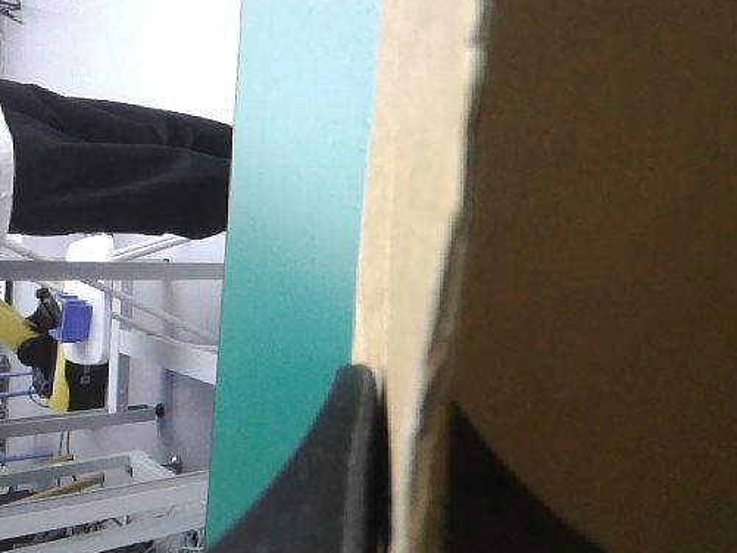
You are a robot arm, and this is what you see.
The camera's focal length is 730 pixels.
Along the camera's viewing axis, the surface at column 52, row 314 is 292.0 cm out.
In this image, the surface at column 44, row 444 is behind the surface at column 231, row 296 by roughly 265.5 cm.
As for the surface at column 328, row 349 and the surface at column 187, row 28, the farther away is the surface at column 187, row 28.
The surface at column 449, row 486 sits 8.2 cm from the camera.
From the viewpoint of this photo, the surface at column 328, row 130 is 46.8 cm away.
